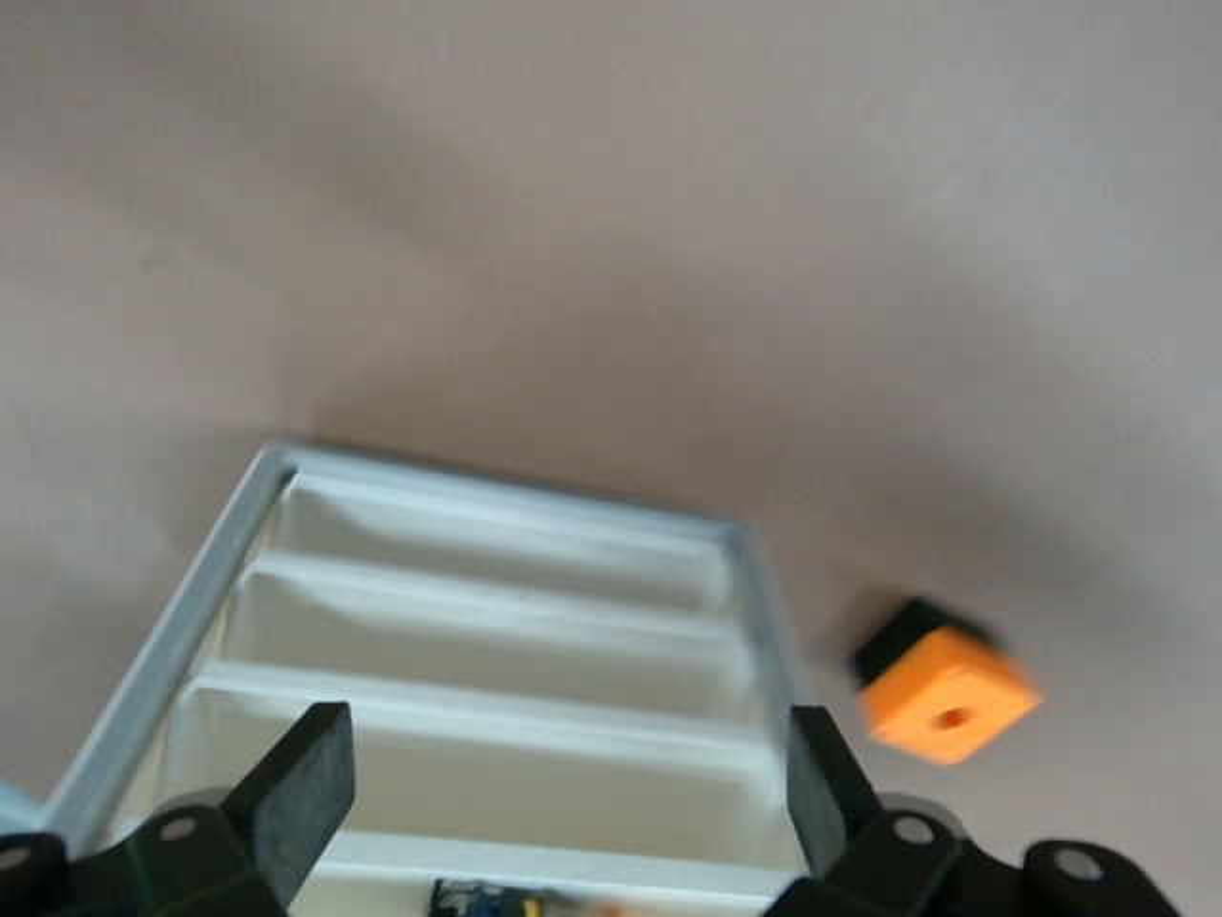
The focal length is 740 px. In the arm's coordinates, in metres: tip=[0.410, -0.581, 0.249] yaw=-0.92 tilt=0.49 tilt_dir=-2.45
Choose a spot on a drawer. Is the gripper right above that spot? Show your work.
Drawer: at (573, 870)
Where the gripper would land: (581, 315)
Gap right in the image: about -0.007 m
Gap up in the image: about -0.123 m
Image right, in the arm's axes = (cos(yaw), sin(yaw)) = (cos(-0.92), sin(-0.92)) = (0.606, -0.796)
Image up, in the arm's axes = (-sin(yaw), cos(yaw)) = (0.796, 0.606)
Move = gap right * image right + gap up * image up = -0.007 * (0.606, -0.796) + (-0.123) * (0.796, 0.606) = (-0.102, -0.069) m
Target = tip + move = (0.410, -0.581) + (-0.102, -0.069) = (0.308, -0.650) m
Distance to move = sqrt((-0.102)^2 + (-0.069)^2) = 0.123 m
Lined up (within 0.02 m)? 0.123 >= 0.02, so no
